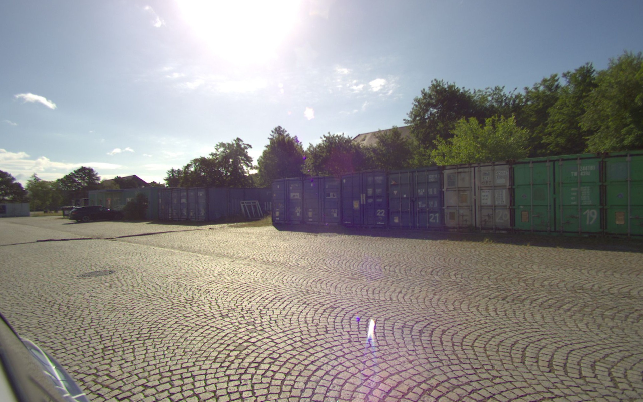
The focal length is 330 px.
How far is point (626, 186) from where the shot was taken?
32.3ft

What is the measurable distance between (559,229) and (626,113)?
76.3 feet

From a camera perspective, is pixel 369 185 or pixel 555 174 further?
pixel 369 185

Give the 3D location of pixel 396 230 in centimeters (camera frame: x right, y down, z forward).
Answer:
(335, 125, 1398)

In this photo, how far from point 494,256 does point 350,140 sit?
36.2m

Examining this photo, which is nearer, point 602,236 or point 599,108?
point 602,236

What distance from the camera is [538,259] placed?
737 cm

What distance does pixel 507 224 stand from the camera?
11.8 m

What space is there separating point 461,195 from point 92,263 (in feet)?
39.8

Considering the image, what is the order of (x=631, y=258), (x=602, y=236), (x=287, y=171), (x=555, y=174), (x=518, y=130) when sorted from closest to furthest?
(x=631, y=258) < (x=602, y=236) < (x=555, y=174) < (x=518, y=130) < (x=287, y=171)

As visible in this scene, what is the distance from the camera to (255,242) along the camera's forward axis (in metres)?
12.2

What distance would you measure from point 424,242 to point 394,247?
1283 mm

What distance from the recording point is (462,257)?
25.7 feet

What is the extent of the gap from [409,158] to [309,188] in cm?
2343

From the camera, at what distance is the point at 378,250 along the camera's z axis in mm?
9289

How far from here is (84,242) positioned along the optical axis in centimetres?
1408

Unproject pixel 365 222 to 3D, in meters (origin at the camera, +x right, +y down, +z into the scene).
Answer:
(2.28, 1.01, 15.55)

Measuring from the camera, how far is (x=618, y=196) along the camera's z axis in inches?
392

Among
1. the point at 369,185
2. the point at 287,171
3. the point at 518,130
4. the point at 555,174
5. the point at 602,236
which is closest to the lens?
the point at 602,236

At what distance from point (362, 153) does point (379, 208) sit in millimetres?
24810

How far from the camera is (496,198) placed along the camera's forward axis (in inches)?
474

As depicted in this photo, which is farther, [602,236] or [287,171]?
[287,171]

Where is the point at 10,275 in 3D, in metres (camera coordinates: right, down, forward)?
(-6.58, 1.57, 7.19)
